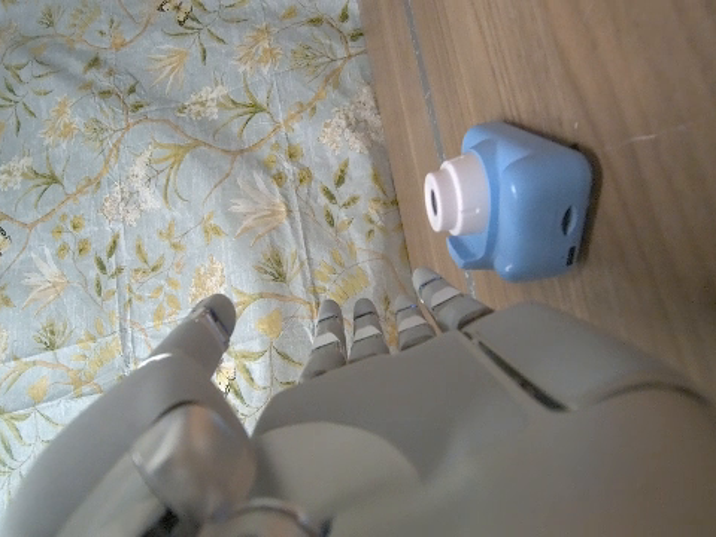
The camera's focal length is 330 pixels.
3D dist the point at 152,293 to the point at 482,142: 55.8 cm
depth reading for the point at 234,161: 56.7 cm
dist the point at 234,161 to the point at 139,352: 34.1 cm
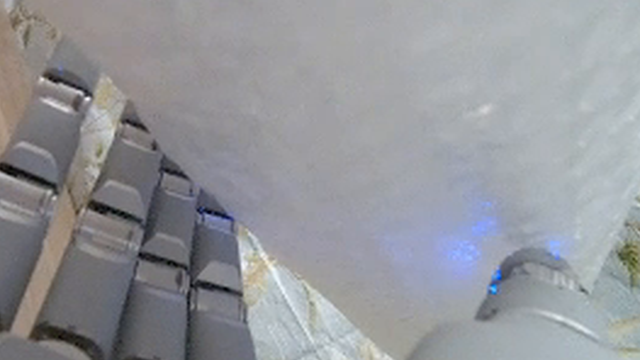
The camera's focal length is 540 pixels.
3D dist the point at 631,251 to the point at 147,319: 56.3 cm
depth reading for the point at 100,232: 10.5 cm
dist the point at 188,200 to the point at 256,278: 42.4 cm
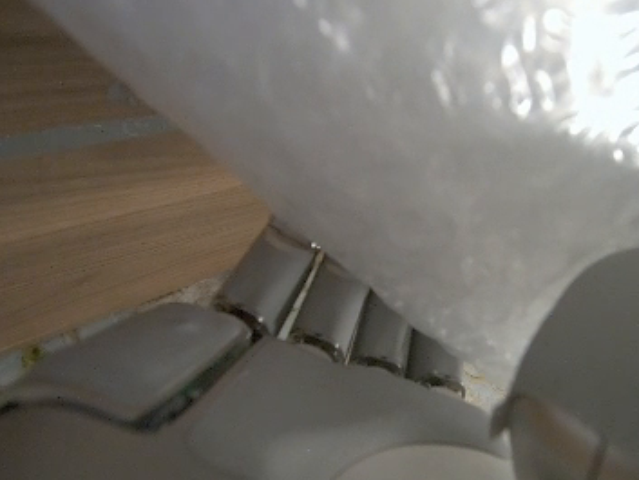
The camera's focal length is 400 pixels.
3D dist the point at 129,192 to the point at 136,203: 1.6 cm
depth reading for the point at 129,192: 40.2 cm
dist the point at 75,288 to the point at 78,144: 17.8 cm
